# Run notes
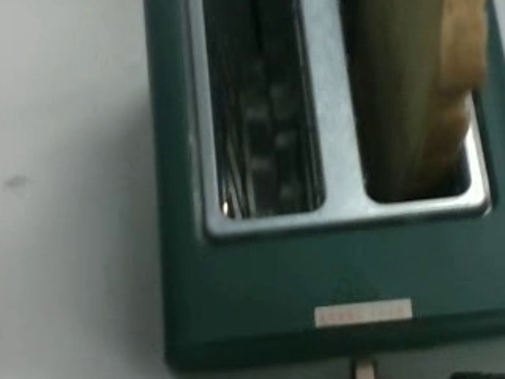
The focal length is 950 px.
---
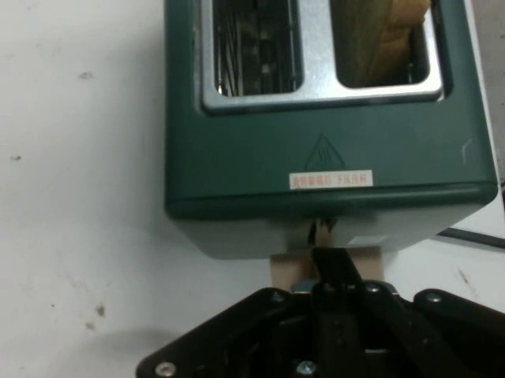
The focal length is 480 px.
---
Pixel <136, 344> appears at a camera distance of 32 centimetres.
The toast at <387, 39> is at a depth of 19 centimetres.
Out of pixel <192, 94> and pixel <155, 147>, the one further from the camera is pixel <155, 147>.
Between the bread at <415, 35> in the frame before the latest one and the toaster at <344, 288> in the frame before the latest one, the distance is 9 centimetres.
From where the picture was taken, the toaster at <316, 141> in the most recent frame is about 18 centimetres away.
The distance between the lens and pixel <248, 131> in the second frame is 18 centimetres.
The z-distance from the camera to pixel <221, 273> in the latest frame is 33 centimetres.
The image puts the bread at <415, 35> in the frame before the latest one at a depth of 31 centimetres.
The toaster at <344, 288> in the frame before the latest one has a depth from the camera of 30 centimetres.
